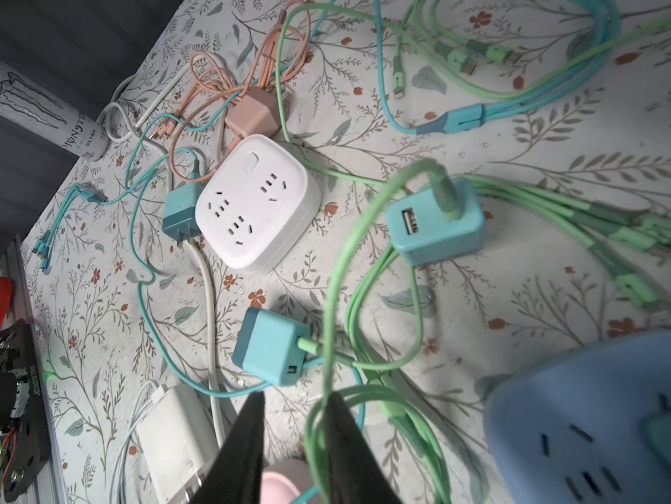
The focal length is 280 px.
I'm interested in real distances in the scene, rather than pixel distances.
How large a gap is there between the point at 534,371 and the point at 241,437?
0.441 feet

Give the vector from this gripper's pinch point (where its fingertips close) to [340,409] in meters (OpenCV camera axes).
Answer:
(0.016, -0.006, -0.011)

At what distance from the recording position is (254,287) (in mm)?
235

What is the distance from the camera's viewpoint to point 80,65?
1.308ft

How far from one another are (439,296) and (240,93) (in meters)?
0.267

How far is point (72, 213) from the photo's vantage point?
38.4 cm

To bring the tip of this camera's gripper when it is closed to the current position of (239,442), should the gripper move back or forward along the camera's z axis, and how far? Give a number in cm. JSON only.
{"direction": "back", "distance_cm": 2.6}

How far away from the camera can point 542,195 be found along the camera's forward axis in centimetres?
18.1

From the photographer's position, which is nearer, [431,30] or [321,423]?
[321,423]

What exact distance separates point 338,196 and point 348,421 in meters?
0.174

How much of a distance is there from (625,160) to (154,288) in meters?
0.374

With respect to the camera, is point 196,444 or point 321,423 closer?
point 321,423

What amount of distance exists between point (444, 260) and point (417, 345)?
1.92 inches

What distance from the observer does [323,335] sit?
20.5 centimetres

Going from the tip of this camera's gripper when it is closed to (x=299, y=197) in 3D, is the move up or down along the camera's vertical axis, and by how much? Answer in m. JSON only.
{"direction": "up", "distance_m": 0.086}

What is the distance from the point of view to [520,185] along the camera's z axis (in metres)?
0.189

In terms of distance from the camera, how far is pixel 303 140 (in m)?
0.259

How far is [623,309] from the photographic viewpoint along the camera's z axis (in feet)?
0.524

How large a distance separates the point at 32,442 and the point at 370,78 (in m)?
0.497

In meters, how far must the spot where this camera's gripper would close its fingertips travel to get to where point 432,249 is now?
0.096

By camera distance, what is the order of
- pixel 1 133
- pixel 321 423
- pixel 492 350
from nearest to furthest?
1. pixel 321 423
2. pixel 492 350
3. pixel 1 133

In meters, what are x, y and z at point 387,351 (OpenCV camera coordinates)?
(0.031, 0.059, 0.189)

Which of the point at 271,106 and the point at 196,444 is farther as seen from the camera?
the point at 271,106

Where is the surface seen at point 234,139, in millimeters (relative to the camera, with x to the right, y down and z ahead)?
(-104, -108, 273)

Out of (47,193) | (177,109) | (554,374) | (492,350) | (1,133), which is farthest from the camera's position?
(47,193)

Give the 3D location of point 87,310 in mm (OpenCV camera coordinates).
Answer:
(-307, 68, 310)

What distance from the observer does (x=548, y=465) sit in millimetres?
129
